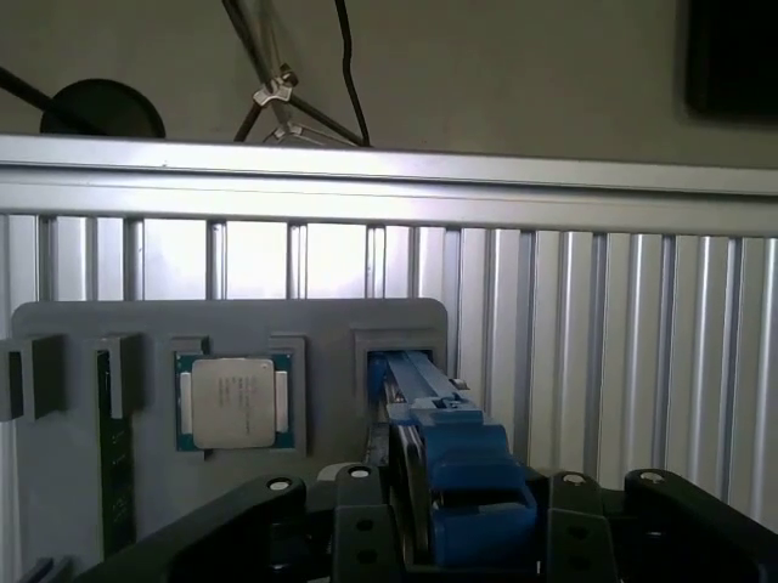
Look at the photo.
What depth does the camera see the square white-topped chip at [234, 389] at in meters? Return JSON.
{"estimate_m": 0.220}
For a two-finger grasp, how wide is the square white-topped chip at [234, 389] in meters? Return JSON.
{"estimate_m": 0.037}
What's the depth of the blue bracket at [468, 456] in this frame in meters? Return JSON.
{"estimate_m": 0.107}
